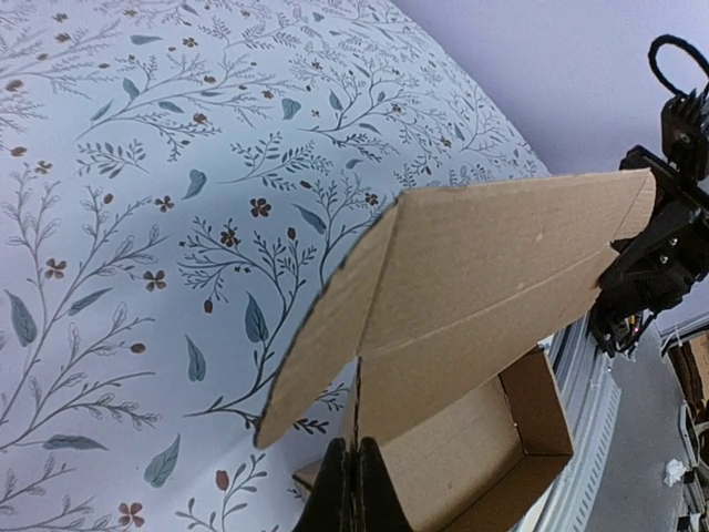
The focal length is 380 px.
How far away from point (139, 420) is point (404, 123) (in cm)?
38.9

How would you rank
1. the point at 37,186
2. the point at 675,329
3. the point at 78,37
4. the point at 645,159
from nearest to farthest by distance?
the point at 37,186 → the point at 645,159 → the point at 78,37 → the point at 675,329

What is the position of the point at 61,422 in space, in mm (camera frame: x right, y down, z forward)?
(-148, 83, 141)

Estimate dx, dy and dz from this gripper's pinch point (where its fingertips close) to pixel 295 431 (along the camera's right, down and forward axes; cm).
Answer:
(-3.3, 4.8, 11.3)

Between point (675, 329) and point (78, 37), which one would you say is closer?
point (78, 37)

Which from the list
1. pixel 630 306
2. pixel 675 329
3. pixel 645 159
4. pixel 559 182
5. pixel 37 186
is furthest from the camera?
pixel 675 329

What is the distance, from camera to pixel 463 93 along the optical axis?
55.9cm

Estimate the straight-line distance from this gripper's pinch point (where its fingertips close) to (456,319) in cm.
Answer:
5.1

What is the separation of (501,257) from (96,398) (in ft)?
0.648

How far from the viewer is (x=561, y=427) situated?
231 mm

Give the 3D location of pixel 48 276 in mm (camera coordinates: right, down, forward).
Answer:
(-172, 9, 168)

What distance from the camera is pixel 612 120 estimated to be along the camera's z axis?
53.5 cm

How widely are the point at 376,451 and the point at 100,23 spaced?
407 mm

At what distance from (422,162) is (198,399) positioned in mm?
321

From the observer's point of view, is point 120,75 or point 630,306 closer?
point 120,75

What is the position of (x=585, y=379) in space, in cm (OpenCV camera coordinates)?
(28.5, 14.5, 38.5)

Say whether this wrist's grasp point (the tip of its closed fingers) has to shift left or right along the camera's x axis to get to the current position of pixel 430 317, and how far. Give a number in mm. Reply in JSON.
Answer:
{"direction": "right", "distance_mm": 21}

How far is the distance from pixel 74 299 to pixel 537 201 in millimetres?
223

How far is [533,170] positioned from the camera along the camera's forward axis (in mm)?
566

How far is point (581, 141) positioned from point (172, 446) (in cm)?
74.3

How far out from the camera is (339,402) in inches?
8.96

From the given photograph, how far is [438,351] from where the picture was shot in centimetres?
11.9

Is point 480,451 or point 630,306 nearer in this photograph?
point 480,451

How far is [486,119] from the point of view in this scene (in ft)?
1.827

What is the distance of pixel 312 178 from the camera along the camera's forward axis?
302mm

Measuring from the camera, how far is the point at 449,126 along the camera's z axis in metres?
0.470

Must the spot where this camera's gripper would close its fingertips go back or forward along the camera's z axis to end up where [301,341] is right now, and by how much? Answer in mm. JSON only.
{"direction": "back", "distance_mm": 17}
